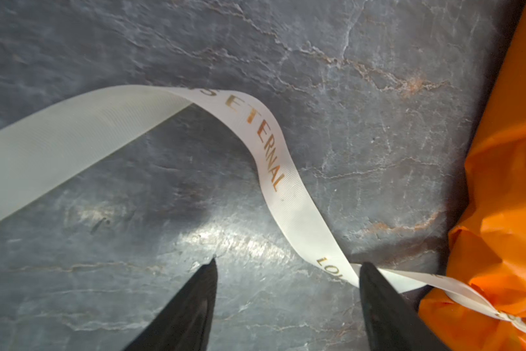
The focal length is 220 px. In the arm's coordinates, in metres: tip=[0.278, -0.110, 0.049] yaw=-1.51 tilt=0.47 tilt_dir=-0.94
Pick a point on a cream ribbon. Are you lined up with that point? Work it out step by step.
Cream ribbon: pixel (73, 131)
Spot straight below the gripper: (254, 231)
Offset right in the image: about -0.073 m
Offset up in the image: about 0.059 m
Image right, in the arm's axes = (cos(yaw), sin(yaw)) = (cos(-1.51), sin(-1.51)) = (0.061, -0.998)
Image up, in the arm's axes = (-sin(yaw), cos(yaw)) = (0.998, 0.061)
Move = offset right * image right + offset up * image up = -0.073 * (0.061, -0.998) + 0.059 * (0.998, 0.061) = (0.054, 0.076) m
Goal = tip + move = (0.278, -0.110) + (0.054, 0.076) = (0.332, -0.034) m
Length of the move = sqrt(0.054^2 + 0.076^2) = 0.093 m
Lined up (within 0.02 m)? 0.093 >= 0.02, so no
